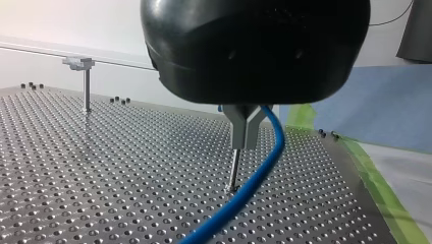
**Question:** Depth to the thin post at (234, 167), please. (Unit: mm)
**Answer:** 404

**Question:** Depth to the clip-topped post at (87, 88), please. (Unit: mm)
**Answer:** 660

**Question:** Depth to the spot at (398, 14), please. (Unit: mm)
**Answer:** 1252

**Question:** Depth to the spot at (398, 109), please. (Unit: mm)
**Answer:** 975

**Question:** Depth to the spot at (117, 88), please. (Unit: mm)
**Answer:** 1287

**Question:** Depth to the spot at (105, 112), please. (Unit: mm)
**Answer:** 678

